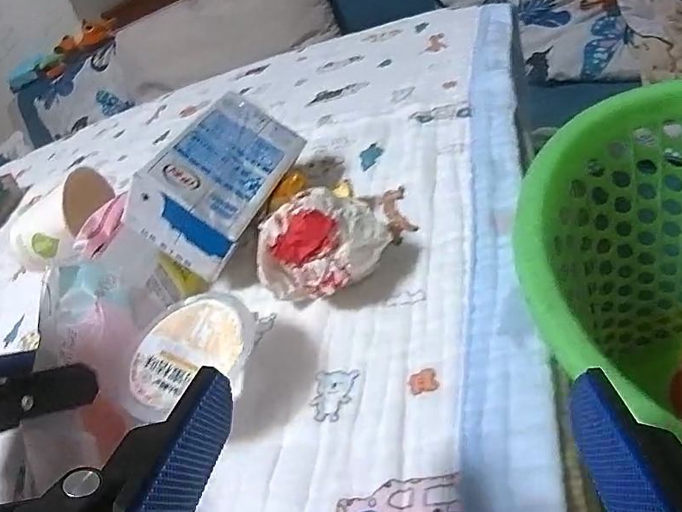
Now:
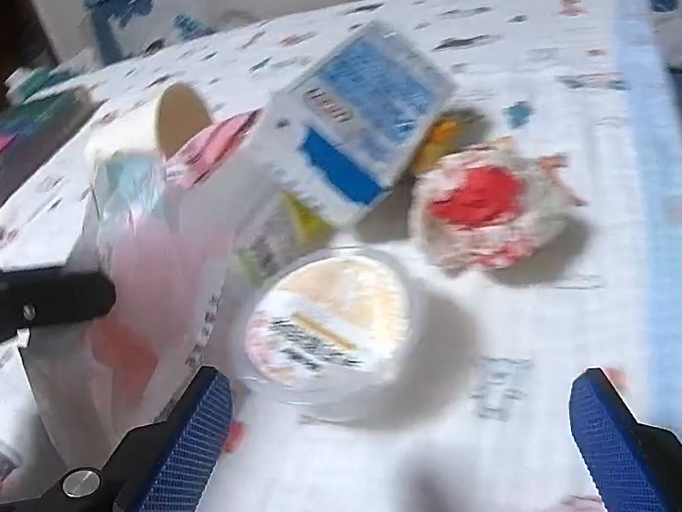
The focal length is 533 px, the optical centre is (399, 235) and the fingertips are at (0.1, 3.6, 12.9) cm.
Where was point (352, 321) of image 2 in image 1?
[206, 353]
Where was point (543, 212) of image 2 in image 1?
[359, 243]
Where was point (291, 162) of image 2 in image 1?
[159, 228]
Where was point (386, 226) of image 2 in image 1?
[249, 272]
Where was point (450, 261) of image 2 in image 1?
[296, 294]
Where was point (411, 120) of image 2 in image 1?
[259, 178]
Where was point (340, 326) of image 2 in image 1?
[196, 358]
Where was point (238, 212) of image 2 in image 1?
[131, 274]
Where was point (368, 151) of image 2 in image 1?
[217, 210]
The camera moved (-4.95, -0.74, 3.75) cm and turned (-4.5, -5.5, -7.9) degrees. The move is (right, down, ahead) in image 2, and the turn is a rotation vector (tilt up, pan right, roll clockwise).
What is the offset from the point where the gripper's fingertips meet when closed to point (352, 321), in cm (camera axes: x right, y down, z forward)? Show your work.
Match in image 1: (206, 353)
Lens distortion: too large to triangulate
Depth ~ 18.2 cm
Right of the camera = (x - centre x) * depth / focal length = (352 - 399) * 18.2 / 533 = -1.6 cm
Down from the camera = (y - centre y) * depth / focal length = (321 - 235) * 18.2 / 533 = 2.9 cm
From the fingertips = (right, down, depth) - fingertips = (-1.6, 2.9, 18.2) - (0.1, 3.6, 12.9) = (-1.7, -0.7, 5.3) cm
Would closing now pinch that exact spot? no
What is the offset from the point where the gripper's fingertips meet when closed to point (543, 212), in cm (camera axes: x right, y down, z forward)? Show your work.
Match in image 1: (359, 243)
Lens distortion: small
Corrected for the turn = (359, 243) rotated by (4.5, 5.5, 7.9) degrees = (412, 199)
Parallax in x = 412 - 543 = -131 px
Pixels from centre = 412 - 399 = 13 px
Depth = (focal length * move right - pixels from centre * move ahead) / parallax = (533 * (-4.95) - 13 * 3.75) / (-131) = (-2638.35 - 48.75) / (-131) = -2687.1 / (-131) = 20.5 cm
Right of the camera ~ 5.7 cm
Down from the camera ~ -0.9 cm
From the fingertips = (right, down, depth) - fingertips = (5.7, -0.9, 20.5) - (0.1, 3.6, 12.9) = (5.6, -4.5, 7.6) cm
Would closing now pinch that exact spot? no
